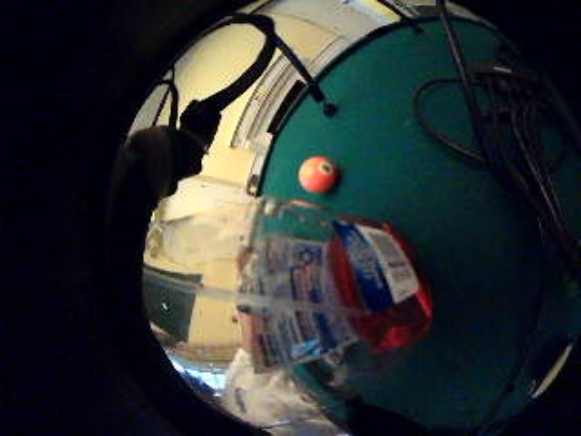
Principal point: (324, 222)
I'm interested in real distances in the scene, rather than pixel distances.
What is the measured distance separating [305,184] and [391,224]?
0.434 ft

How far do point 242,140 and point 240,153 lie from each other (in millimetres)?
247

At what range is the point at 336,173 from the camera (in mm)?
198

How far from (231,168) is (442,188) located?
9.812ft

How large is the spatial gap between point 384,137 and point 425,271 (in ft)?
0.539

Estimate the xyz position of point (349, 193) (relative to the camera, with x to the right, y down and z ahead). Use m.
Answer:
(0.034, -0.041, 0.189)

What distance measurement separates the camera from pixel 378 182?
15.2cm

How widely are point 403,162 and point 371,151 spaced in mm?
56

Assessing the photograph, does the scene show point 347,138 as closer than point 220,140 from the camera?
Yes

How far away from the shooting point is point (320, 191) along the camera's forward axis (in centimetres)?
20.5

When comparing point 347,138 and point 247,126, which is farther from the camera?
point 247,126

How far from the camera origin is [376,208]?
0.149m

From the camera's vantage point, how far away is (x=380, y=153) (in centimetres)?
15.5

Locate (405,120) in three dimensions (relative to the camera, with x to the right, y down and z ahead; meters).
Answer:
(0.099, -0.125, 0.125)

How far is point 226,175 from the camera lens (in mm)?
2176

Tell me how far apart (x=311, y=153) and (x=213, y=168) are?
280.7 cm

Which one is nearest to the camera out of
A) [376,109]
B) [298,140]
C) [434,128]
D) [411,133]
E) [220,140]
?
[434,128]

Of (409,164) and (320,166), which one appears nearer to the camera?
(409,164)

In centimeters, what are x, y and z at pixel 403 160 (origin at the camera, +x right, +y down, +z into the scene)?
(8.5, -6.7, 12.7)

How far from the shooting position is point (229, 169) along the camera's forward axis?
7.123 ft

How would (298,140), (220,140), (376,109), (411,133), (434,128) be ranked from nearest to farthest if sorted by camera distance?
(434,128), (411,133), (376,109), (298,140), (220,140)

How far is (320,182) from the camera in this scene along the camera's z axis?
7.56 inches

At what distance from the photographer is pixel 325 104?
0.866ft
